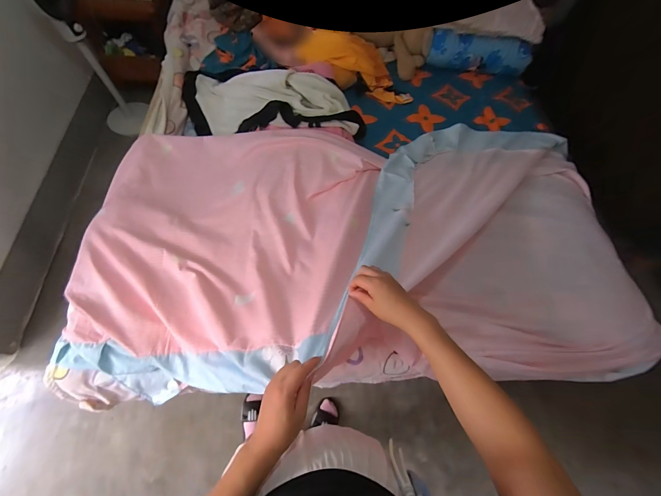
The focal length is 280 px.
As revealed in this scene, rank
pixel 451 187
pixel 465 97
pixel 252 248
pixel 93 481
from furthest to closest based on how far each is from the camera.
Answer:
1. pixel 465 97
2. pixel 93 481
3. pixel 451 187
4. pixel 252 248

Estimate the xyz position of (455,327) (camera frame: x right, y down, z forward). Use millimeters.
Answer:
(382, 241, 848)

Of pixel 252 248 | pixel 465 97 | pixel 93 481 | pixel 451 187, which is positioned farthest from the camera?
pixel 465 97

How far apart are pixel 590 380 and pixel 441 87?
1421 millimetres

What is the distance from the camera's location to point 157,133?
1.025 m

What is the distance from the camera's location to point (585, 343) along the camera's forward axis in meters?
1.032

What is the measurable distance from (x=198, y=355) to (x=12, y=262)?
1238mm

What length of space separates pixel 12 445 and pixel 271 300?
135.6cm

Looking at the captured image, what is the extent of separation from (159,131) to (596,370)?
6.174 ft

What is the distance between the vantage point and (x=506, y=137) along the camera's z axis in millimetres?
1221

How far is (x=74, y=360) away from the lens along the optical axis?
73.3 centimetres

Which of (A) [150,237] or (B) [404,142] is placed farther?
(B) [404,142]

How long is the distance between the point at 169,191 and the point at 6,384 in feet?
3.743

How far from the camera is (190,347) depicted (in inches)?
27.40

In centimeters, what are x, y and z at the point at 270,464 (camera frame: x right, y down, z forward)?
(-7.5, 26.8, 34.4)

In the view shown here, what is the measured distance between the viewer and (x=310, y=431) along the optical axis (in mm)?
455

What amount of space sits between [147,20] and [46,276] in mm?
1587

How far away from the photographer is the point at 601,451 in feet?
3.592

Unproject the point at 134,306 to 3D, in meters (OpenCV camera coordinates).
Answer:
(-0.535, 0.160, 0.758)

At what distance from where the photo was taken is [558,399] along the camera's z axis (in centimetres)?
121.6

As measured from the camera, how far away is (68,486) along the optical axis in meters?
1.040

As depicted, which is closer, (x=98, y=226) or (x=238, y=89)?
(x=98, y=226)

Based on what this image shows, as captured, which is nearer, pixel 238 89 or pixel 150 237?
pixel 150 237
